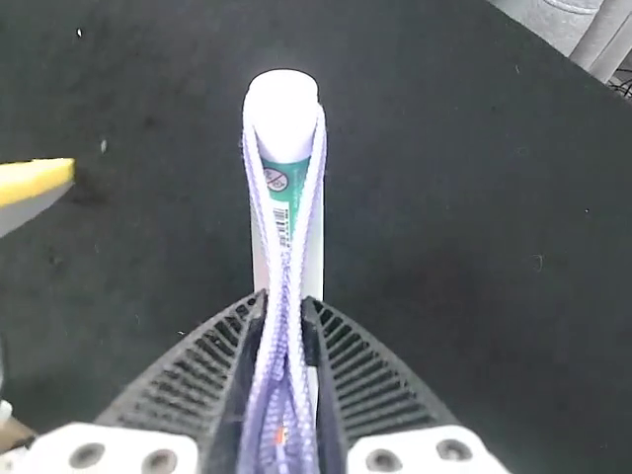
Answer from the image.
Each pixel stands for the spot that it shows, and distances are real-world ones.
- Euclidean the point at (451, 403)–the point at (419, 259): 10.9cm
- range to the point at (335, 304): 34.5cm
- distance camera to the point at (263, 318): 12.3cm
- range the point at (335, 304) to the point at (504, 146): 20.1cm
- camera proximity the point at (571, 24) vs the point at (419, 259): the point at (419, 259)
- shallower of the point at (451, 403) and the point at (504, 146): the point at (451, 403)
